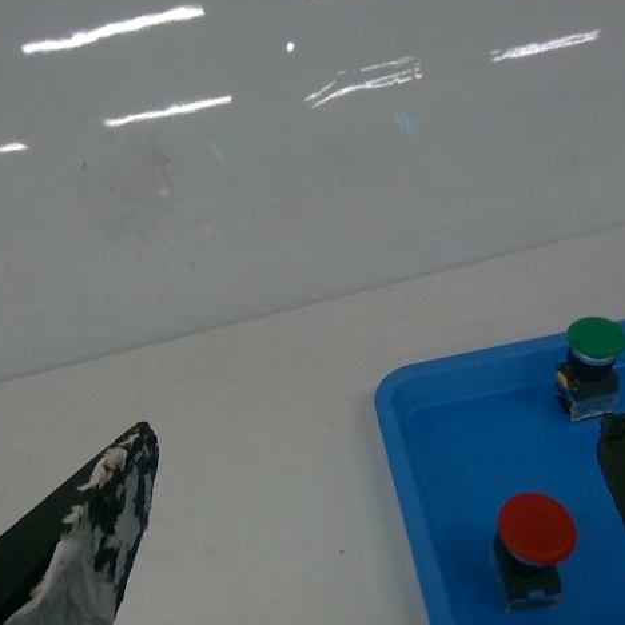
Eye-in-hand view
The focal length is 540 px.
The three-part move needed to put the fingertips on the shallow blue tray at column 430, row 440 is 6 centimetres to the right, 22 centimetres down and 22 centimetres forward.
